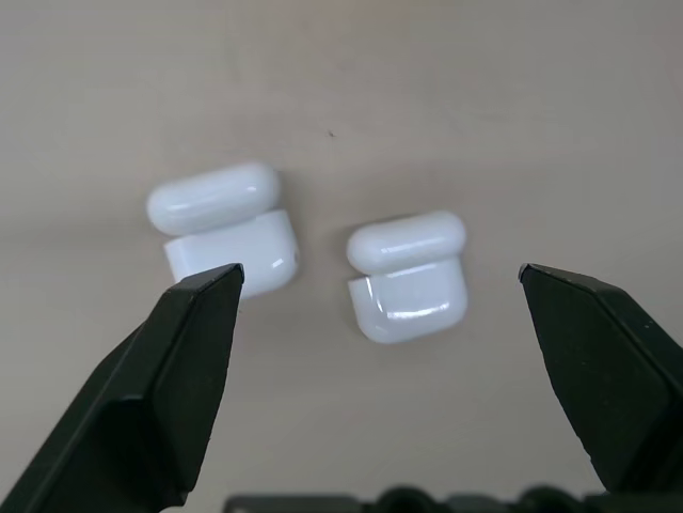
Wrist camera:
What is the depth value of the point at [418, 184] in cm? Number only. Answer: 19
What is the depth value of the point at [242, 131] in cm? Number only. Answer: 18
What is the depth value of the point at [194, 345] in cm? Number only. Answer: 7
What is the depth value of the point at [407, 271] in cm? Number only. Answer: 16
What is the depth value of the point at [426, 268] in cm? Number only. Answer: 17
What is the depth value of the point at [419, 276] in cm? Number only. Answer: 17
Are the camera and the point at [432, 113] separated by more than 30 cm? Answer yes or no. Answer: no
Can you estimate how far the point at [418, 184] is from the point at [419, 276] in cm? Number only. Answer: 5
